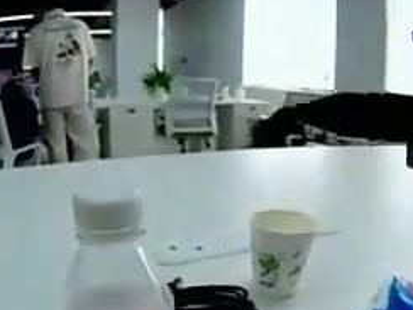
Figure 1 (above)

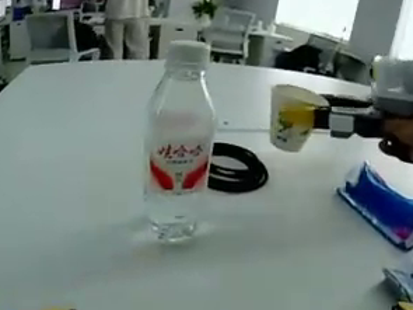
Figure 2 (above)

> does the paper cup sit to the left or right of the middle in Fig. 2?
right
